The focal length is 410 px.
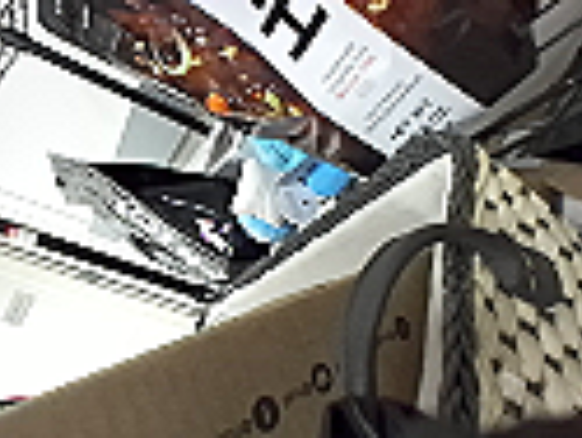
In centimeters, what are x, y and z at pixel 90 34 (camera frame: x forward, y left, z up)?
(28.8, 14.0, 12.9)

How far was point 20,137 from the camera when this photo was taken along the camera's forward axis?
1061 millimetres

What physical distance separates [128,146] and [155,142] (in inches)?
3.42

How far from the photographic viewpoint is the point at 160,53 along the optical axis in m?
0.28

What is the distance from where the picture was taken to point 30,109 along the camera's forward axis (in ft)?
3.13

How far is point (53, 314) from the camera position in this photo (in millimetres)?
2445

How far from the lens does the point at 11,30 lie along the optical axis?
2.243 feet

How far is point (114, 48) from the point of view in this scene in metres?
0.29

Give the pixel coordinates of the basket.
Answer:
(565, 328)

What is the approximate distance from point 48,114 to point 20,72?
12.1 cm

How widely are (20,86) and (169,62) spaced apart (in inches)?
31.51

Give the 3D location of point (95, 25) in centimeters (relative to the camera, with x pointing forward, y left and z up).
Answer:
(28.2, 13.4, 13.3)

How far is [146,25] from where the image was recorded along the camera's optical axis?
272 millimetres

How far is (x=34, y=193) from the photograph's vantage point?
52.52 inches
